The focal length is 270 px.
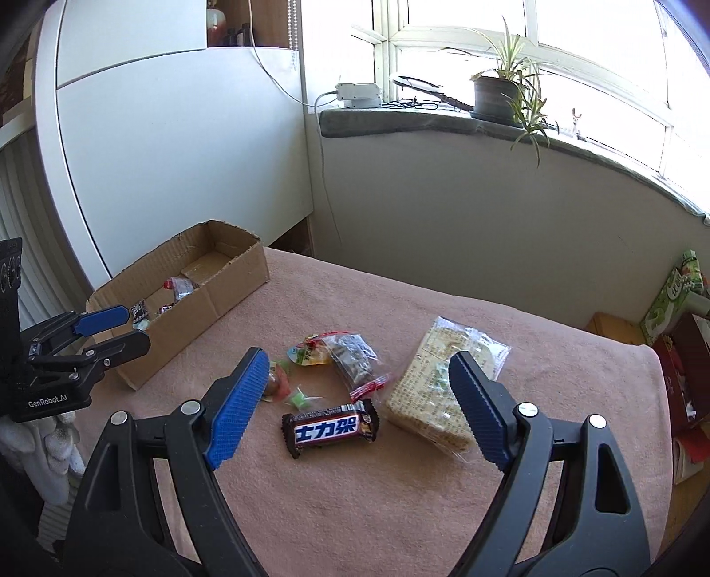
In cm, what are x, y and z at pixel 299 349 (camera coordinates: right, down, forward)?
(-5.6, 6.8, 25.9)

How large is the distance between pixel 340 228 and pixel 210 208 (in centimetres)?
41.3

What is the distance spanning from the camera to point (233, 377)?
0.286 ft

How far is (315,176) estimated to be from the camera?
76.3 centimetres

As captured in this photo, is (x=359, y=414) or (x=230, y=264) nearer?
(x=359, y=414)

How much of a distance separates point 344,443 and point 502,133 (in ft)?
2.11

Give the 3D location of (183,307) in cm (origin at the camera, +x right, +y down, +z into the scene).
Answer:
(-19.1, 3.0, 25.6)

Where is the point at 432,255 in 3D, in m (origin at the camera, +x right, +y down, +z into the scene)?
(0.211, -0.068, 0.736)

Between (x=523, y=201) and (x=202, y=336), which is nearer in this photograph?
(x=202, y=336)

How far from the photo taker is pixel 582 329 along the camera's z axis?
63.5cm

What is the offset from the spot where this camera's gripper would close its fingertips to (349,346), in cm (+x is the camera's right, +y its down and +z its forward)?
(-0.8, 2.4, 11.5)

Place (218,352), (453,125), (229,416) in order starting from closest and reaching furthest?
(229,416) → (218,352) → (453,125)

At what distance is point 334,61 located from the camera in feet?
2.22

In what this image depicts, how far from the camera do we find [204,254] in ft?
1.40

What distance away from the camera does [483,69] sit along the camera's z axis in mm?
874

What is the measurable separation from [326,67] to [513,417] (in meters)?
0.93

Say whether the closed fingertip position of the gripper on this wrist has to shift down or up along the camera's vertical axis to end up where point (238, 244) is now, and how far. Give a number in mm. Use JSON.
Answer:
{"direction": "up", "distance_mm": 92}

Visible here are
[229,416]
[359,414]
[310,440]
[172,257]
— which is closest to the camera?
[229,416]

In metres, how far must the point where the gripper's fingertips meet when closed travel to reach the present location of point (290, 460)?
0.14

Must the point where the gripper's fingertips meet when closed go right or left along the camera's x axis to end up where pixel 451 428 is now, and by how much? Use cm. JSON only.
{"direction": "right", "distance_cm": 6.9}

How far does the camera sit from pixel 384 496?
160mm

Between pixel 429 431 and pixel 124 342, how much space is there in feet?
0.74

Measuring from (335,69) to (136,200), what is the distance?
0.73 meters

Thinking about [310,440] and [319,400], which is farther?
[319,400]

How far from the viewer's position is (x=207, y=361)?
264mm

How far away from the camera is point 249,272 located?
33.6 cm

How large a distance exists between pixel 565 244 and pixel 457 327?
1.819 feet
